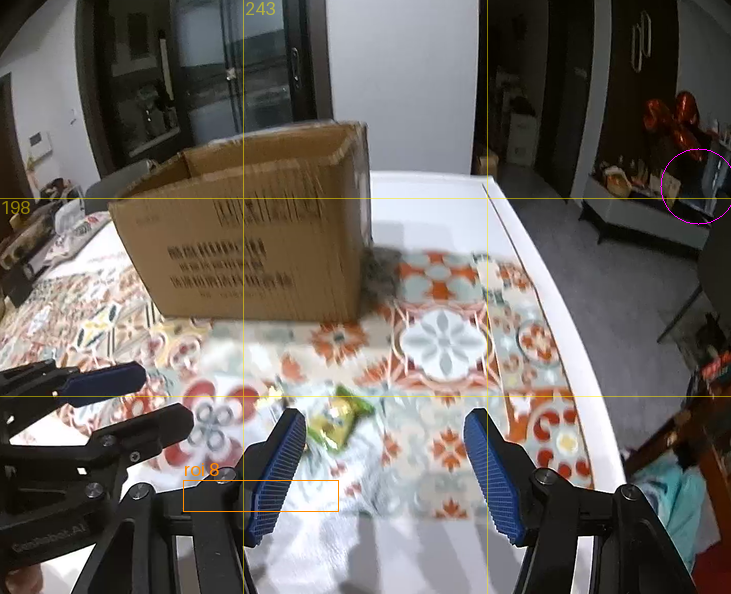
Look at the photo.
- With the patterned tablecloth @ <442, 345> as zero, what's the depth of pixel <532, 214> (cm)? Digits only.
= 177.5
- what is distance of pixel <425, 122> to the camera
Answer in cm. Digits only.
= 117.7
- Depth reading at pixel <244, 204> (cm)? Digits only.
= 21.0
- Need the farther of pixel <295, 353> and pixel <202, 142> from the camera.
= pixel <202, 142>
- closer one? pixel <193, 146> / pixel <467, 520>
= pixel <467, 520>
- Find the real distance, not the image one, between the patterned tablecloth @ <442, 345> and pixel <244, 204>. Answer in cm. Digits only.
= 19.4
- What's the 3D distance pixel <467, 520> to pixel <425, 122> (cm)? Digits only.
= 136.5
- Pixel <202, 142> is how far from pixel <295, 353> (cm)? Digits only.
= 167.5
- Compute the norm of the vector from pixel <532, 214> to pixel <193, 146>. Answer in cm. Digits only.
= 225.5
